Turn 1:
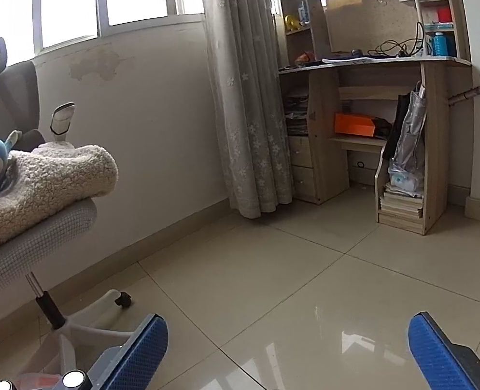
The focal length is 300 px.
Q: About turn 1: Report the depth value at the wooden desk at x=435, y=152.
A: 0.987 metres
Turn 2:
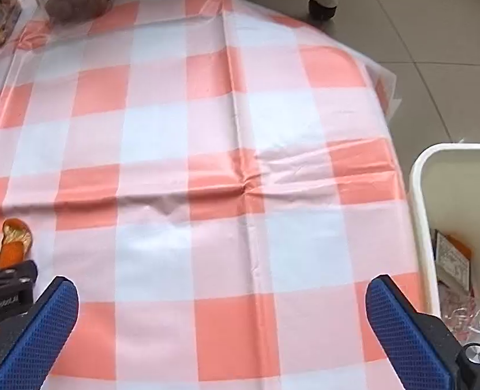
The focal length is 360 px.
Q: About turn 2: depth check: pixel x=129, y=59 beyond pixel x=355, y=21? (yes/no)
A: no
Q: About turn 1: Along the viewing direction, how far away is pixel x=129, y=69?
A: 1.244 metres
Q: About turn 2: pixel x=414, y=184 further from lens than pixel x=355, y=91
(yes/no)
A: no
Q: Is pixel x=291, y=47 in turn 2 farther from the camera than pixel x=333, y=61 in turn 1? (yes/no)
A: no
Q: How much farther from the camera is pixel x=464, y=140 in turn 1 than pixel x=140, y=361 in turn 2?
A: 0.834 metres
